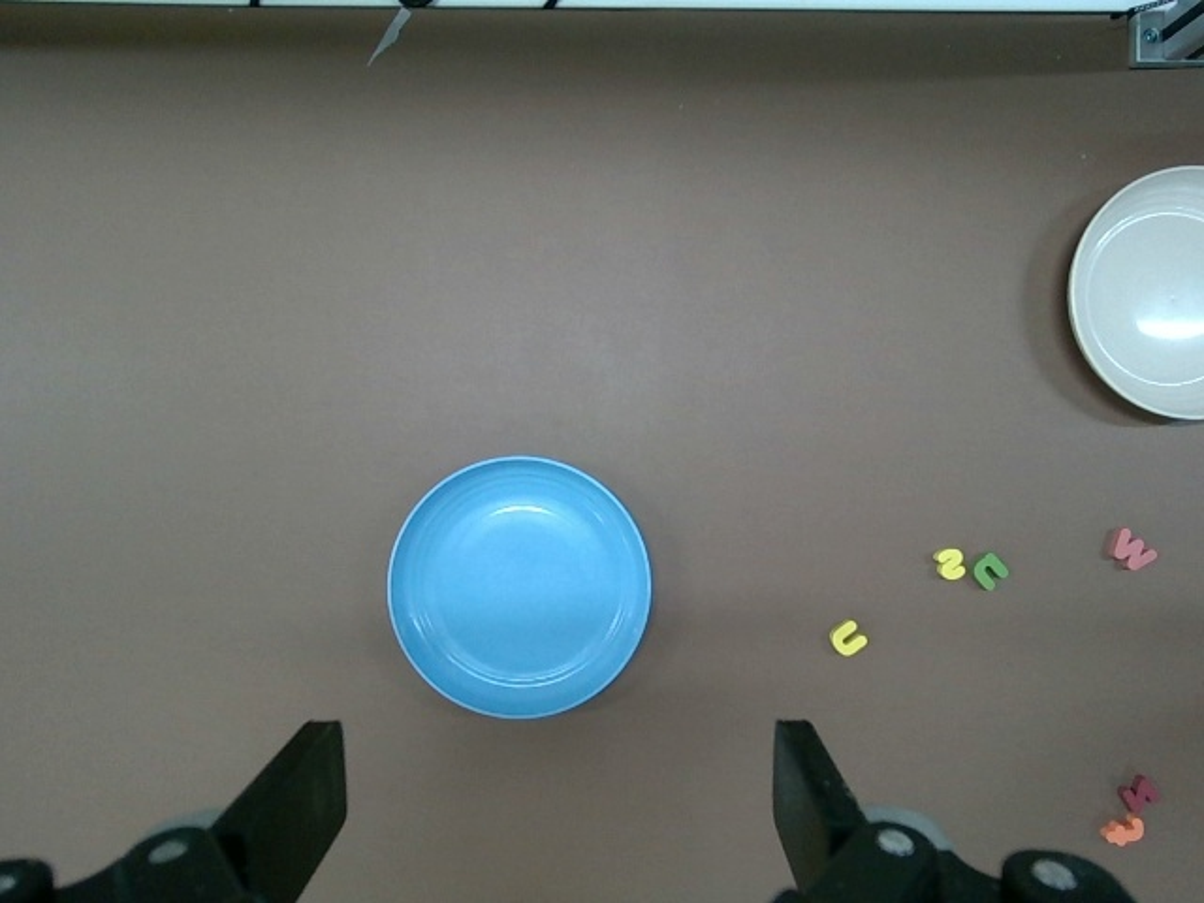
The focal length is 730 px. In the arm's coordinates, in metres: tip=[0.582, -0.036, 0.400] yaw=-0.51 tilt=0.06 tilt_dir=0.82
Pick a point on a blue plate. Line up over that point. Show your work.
Blue plate: at (518, 586)
Where the gripper would land: (588, 526)
Offset right in the picture ≈ -0.055 m
Offset up in the picture ≈ -0.045 m
Picture right, in the arm's axes = (cos(yaw), sin(yaw)) = (cos(-0.51), sin(-0.51)) = (0.873, -0.488)
Picture up, in the arm's axes = (-sin(yaw), cos(yaw)) = (0.488, 0.873)
Move = offset right × picture right + offset up × picture up = -0.055 × (0.873, -0.488) + (-0.045) × (0.488, 0.873) = (-0.070, -0.012) m
Target = tip + move = (0.582, -0.036) + (-0.070, -0.012) = (0.512, -0.048) m
Distance to move = √((-0.070)² + (-0.012)²) = 0.071 m
Lined up already (within 0.02 m)? 0.071 ≥ 0.02, so no
